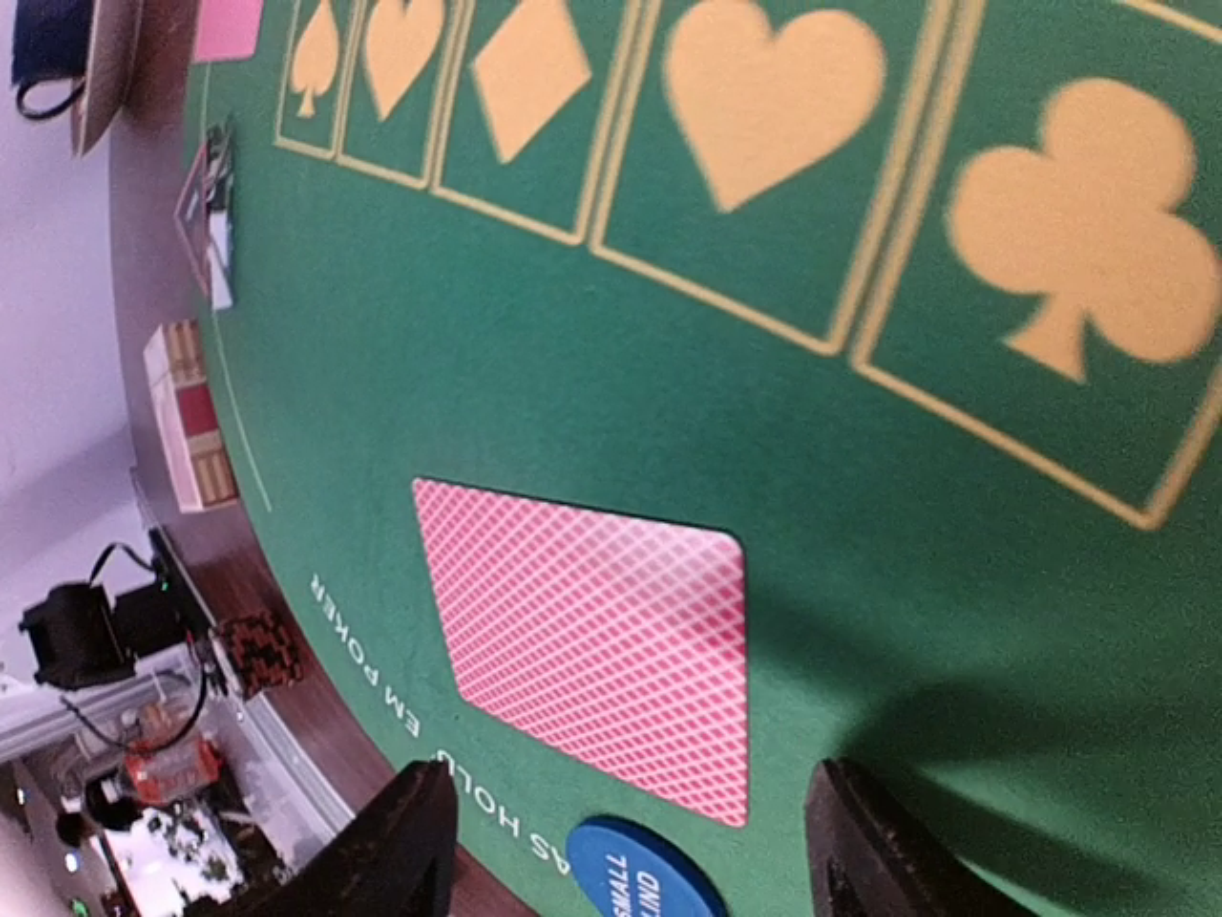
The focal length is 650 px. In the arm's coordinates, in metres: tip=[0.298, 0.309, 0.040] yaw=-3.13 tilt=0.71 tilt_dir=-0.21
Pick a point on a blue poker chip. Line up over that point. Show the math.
Blue poker chip: pixel (631, 870)
Going straight down, the gripper lands at: (711, 730)
Offset right in the image ≈ -0.018 m
Offset up in the image ≈ -0.053 m
Image right, in the arm's axes = (cos(yaw), sin(yaw)) = (cos(-3.13), sin(-3.13)) = (-1.000, -0.012)
Image up, in the arm's axes = (-sin(yaw), cos(yaw)) = (0.012, -1.000)
Move = offset right · image right + offset up · image up = -0.018 · (-1.000, -0.012) + (-0.053) · (0.012, -1.000) = (0.017, 0.053) m
Goal = tip + move = (0.298, 0.309) + (0.017, 0.053) = (0.315, 0.362) m
Length of the move = √(0.017² + 0.053²) = 0.056 m
Lined up already (within 0.02 m)? 0.056 ≥ 0.02, so no
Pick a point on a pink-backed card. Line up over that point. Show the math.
Pink-backed card: pixel (596, 625)
Going straight down, the gripper lands at: (711, 730)
Offset right in the image ≈ -0.026 m
Offset up in the image ≈ 0.014 m
Image right, in the arm's axes = (cos(yaw), sin(yaw)) = (cos(-3.13), sin(-3.13)) = (-1.000, -0.012)
Image up, in the arm's axes = (-sin(yaw), cos(yaw)) = (0.012, -1.000)
Move = offset right · image right + offset up · image up = -0.026 · (-1.000, -0.012) + 0.014 · (0.012, -1.000) = (0.026, -0.014) m
Goal = tip + move = (0.298, 0.309) + (0.026, -0.014) = (0.324, 0.295) m
Length of the move = √(0.026² + (-0.014)²) = 0.030 m
Lined up already (within 0.02 m)? 0.030 ≥ 0.02, so no
